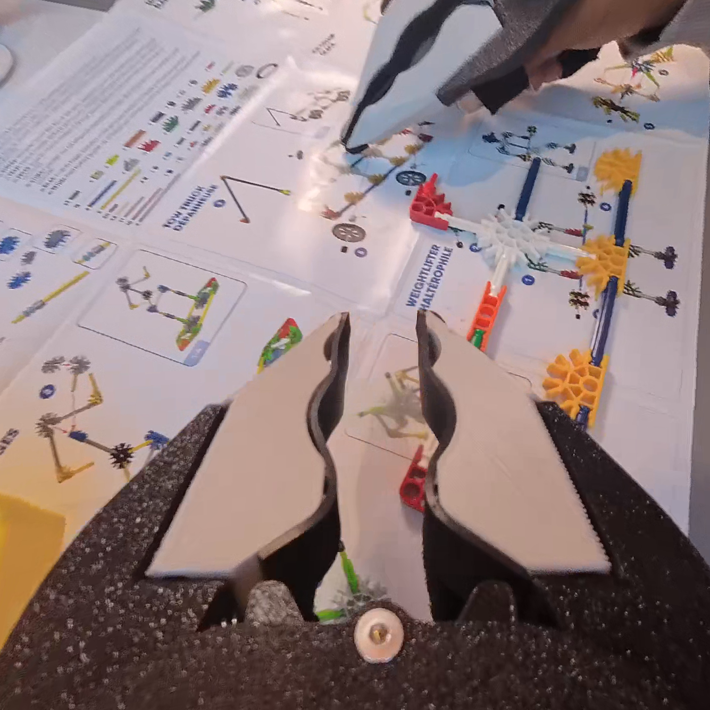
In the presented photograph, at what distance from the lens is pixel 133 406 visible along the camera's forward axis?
0.649ft

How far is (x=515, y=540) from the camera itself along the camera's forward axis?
0.065 metres

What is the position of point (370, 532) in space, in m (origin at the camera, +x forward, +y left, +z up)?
(0.163, -0.007, -0.068)

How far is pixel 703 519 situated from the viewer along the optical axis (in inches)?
6.03

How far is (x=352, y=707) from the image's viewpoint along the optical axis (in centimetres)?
4.5

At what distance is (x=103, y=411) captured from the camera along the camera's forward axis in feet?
0.648

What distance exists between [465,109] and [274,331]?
0.597 ft

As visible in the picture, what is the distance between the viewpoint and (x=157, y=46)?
1.110 ft

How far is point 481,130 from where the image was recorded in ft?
0.906

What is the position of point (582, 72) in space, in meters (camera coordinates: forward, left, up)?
(0.299, -0.165, 0.202)

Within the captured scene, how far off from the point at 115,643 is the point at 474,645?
4.5 cm

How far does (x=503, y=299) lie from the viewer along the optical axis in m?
0.211

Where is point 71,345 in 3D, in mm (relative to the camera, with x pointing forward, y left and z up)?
(216, 132, 4)

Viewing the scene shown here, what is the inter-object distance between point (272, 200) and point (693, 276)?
0.764ft

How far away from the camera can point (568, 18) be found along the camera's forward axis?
20.5 cm

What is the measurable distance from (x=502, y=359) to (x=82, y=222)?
0.789 feet
